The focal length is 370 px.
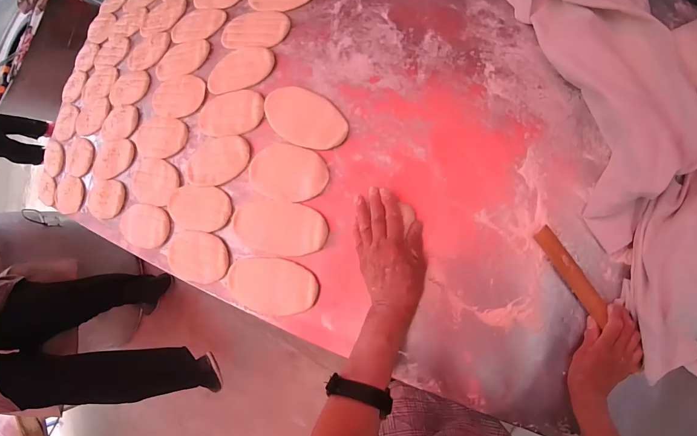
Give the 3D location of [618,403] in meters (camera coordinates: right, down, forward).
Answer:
(0.387, 0.242, 0.373)

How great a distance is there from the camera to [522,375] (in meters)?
0.425

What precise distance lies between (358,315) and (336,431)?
19.2cm

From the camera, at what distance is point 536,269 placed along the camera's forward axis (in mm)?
433

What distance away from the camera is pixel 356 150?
0.519 metres

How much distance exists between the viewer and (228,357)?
1483mm

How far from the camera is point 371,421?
0.335 m

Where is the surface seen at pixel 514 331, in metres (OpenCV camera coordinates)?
(0.219, 0.143, 0.436)

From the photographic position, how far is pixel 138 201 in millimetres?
635

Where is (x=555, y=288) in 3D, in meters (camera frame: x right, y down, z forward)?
(0.271, 0.082, 0.424)

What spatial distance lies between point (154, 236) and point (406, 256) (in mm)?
459

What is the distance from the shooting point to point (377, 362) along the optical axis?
1.229 ft

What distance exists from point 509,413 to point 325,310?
300 mm

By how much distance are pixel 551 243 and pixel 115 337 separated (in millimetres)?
1898

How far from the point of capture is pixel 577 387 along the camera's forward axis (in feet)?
1.192

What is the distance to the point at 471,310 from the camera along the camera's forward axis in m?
0.453
